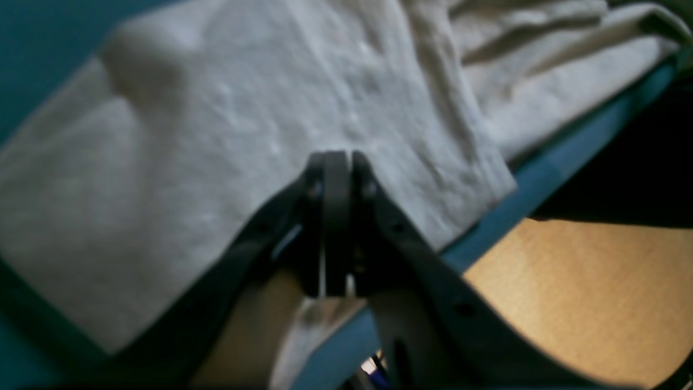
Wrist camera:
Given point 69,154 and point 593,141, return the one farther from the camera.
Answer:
point 593,141
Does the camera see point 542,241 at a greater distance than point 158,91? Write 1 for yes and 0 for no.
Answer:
1
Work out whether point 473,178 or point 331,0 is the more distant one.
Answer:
point 473,178
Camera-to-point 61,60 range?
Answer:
about 148 millimeters
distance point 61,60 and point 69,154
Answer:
about 44 millimeters
